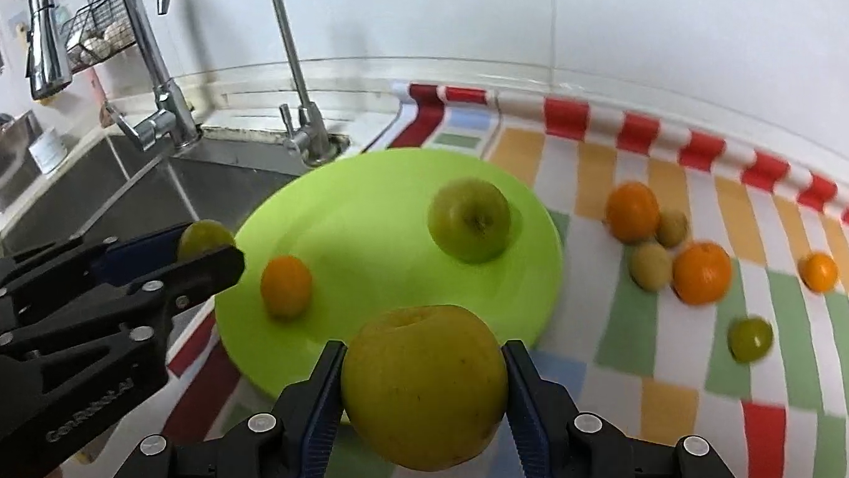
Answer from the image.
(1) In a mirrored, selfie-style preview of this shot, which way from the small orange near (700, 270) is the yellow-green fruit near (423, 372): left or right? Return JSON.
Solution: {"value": "right"}
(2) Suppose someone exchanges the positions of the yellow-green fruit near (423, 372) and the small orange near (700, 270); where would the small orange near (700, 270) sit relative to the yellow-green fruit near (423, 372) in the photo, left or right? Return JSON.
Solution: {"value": "left"}
